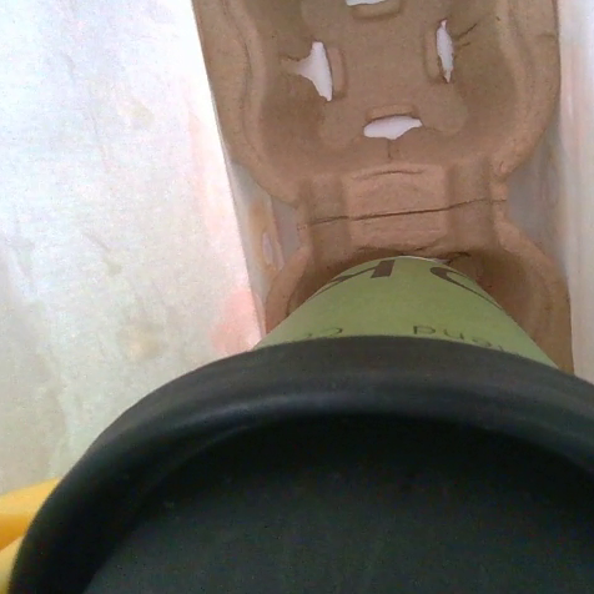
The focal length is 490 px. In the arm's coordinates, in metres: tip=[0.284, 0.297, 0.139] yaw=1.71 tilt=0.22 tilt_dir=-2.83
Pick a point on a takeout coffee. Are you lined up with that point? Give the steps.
Takeout coffee: pixel (402, 322)
Where the gripper would land: (387, 307)
Offset right in the image ≈ 0.004 m
Offset up in the image ≈ 0.031 m (as if seen from straight overhead; perspective puts the point's pixel below the landing spot)
Image right, in the arm's axes = (cos(yaw), sin(yaw)) = (cos(1.71), sin(1.71)) = (-0.139, 0.990)
Image up, in the arm's axes = (-sin(yaw), cos(yaw)) = (-0.990, -0.139)
Move = offset right * image right + offset up * image up = 0.004 * (-0.139, 0.990) + 0.031 * (-0.990, -0.139) = (-0.031, 0.000) m
New position = tip + move = (0.284, 0.297) + (-0.031, 0.000) = (0.253, 0.297) m
Distance to move = sqrt((-0.031)^2 + 0.000^2) = 0.031 m
Lined up (within 0.02 m)? 0.031 >= 0.02, so no
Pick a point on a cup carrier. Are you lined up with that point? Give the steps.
Cup carrier: pixel (389, 120)
Where the gripper would land: (387, 307)
Offset right in the image ≈ 0.002 m
Offset up in the image ≈ 0.077 m
Image right, in the arm's axes = (cos(yaw), sin(yaw)) = (cos(1.71), sin(1.71)) = (-0.139, 0.990)
Image up, in the arm's axes = (-sin(yaw), cos(yaw)) = (-0.990, -0.139)
Move = offset right * image right + offset up * image up = 0.002 * (-0.139, 0.990) + 0.077 * (-0.990, -0.139) = (-0.077, -0.009) m
New position = tip + move = (0.284, 0.297) + (-0.077, -0.009) = (0.207, 0.288) m
Distance to move = sqrt((-0.077)^2 + (-0.009)^2) = 0.078 m
Lined up (within 0.02 m)? 0.078 >= 0.02, so no
